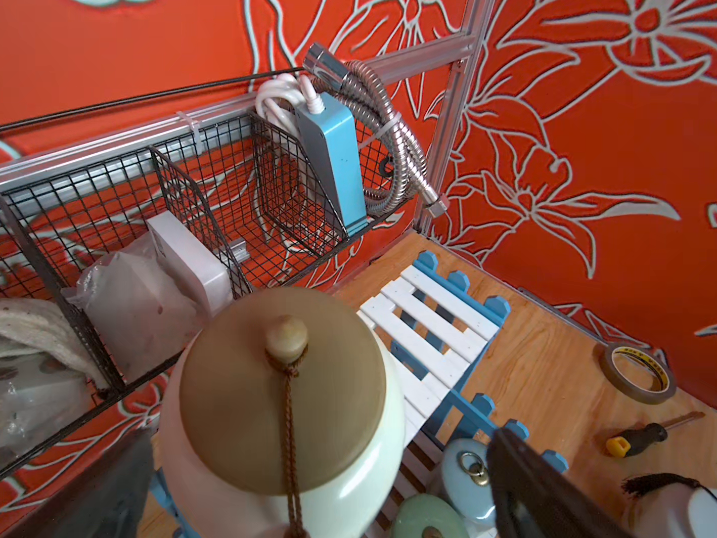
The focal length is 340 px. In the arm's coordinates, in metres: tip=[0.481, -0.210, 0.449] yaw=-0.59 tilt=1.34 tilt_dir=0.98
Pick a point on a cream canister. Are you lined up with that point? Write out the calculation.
Cream canister: pixel (275, 432)
Where the gripper would land if it went straight down: (314, 513)
Gap right in the image: about -0.017 m
Gap up in the image: about 0.022 m
Image right, in the arm's axes = (cos(yaw), sin(yaw)) = (cos(-0.59), sin(-0.59)) = (0.831, -0.556)
Image up, in the arm's axes = (-sin(yaw), cos(yaw)) = (0.556, 0.831)
Move = gap right * image right + gap up * image up = -0.017 * (0.831, -0.556) + 0.022 * (0.556, 0.831) = (-0.002, 0.028) m
Goal = tip + move = (0.481, -0.210) + (-0.002, 0.028) = (0.479, -0.182) m
Distance to move = sqrt((-0.002)^2 + 0.028^2) = 0.028 m
Lined up (within 0.02 m)? 0.028 >= 0.02, so no
